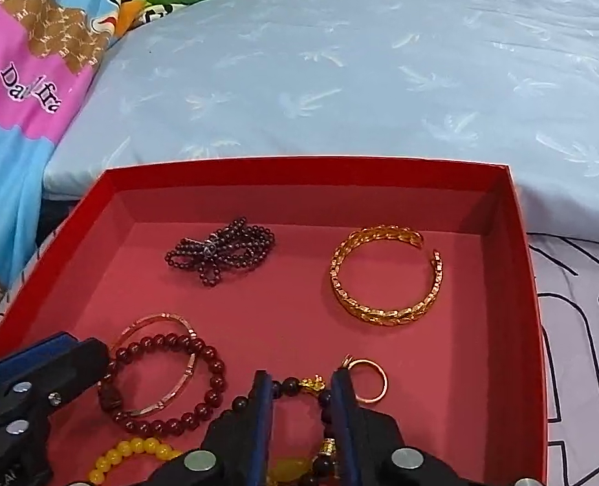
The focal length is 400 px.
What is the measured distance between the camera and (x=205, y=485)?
0.223 ft

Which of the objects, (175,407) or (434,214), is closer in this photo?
(175,407)

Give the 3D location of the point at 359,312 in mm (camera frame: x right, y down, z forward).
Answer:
(28, 32, 183)

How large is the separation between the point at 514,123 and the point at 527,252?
0.13 m

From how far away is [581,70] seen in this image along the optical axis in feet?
0.89

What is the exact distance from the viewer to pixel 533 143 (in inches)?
8.14

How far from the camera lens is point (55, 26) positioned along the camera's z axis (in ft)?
1.37

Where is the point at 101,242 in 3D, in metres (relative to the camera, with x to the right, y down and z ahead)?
(-0.128, -0.003, 0.238)

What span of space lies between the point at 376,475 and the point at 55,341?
0.15m

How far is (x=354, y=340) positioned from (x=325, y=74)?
217mm

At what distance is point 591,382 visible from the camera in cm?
13.8

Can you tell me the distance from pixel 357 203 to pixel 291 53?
209 mm

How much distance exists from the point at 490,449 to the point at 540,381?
0.155ft

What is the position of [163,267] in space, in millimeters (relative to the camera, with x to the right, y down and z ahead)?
(-82, 14, 233)

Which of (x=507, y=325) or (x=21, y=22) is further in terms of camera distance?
(x=21, y=22)

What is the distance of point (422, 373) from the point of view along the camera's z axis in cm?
16.1

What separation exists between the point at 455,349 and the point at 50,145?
357 millimetres

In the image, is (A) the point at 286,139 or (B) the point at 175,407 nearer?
(B) the point at 175,407

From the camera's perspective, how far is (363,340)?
178 mm

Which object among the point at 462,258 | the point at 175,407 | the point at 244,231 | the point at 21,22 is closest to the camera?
the point at 175,407

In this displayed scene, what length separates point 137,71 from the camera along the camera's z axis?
40.0 centimetres

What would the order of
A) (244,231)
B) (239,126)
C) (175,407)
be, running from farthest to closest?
(239,126) > (244,231) > (175,407)

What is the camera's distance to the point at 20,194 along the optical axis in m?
0.29
